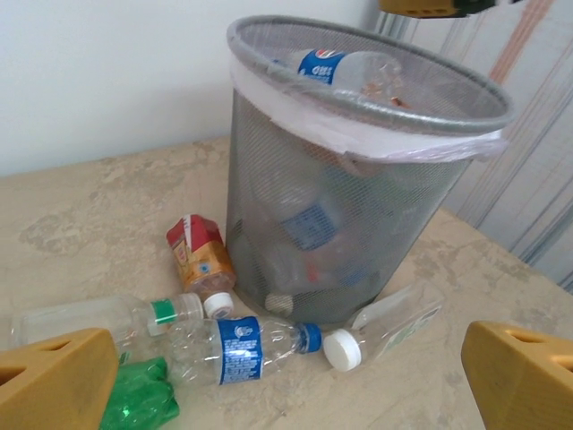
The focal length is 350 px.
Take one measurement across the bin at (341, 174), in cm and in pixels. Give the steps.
Physical size ≈ 21.7 cm
Edge pixels: (229, 169), (464, 170)
Size in the image = √((464 - 229)² + (170 - 169)²) = 235 px
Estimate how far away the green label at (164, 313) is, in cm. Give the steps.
Physical size ≈ 2.4 cm
Edge pixels: (161, 300), (167, 323)
Size in the image = √((167 - 161)² + (323 - 300)²) = 24 px
Depth = focal length × physical size / size in the image = 350 × 2.4 / 24 = 35.0 cm
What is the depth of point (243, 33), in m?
0.336
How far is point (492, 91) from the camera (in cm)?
33.2
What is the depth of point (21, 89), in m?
0.482
